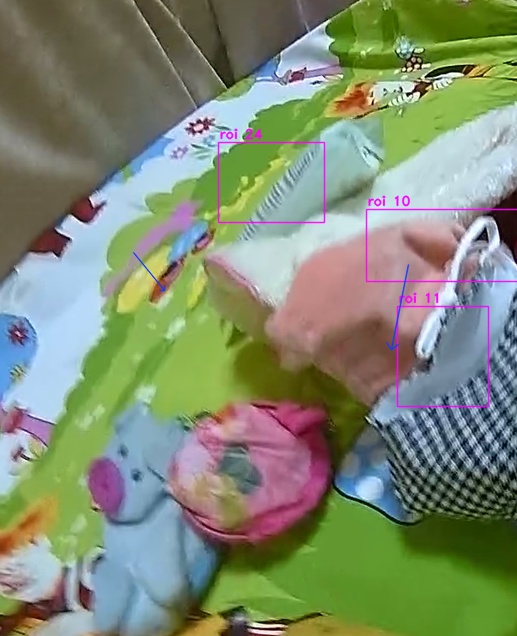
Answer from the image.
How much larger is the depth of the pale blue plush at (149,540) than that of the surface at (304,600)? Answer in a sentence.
With the surface at (304,600) set to zero depth, the pale blue plush at (149,540) sits at 3.5 cm.
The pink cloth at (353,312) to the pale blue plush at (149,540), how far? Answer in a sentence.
The direct distance between the pink cloth at (353,312) and the pale blue plush at (149,540) works out to 13.7 cm.
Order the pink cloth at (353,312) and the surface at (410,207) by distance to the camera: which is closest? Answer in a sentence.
The pink cloth at (353,312) and the surface at (410,207) differ in depth, and the closer of them is the pink cloth at (353,312).
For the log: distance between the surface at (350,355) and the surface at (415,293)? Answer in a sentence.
In the real scene, the surface at (350,355) and the surface at (415,293) are separated by 3.4 cm, point to point.
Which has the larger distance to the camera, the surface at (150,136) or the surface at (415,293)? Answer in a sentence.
Out of the surface at (150,136) and the surface at (415,293), the one further from the camera is the surface at (150,136).
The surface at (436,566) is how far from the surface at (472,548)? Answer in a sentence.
A straight line from the surface at (472,548) to the surface at (436,566) would be 1.5 cm long.
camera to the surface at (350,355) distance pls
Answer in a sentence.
Measured from the camera, the surface at (350,355) is 18.0 cm away.
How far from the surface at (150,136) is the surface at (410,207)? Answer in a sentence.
Between the surface at (410,207) and the surface at (150,136), the distance is 52.4 cm.
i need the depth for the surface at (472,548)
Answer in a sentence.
The z-distance from the camera to the surface at (472,548) is 16.1 cm.
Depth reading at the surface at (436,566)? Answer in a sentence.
From where the picture was taken, the surface at (436,566) is about 16.3 cm away.
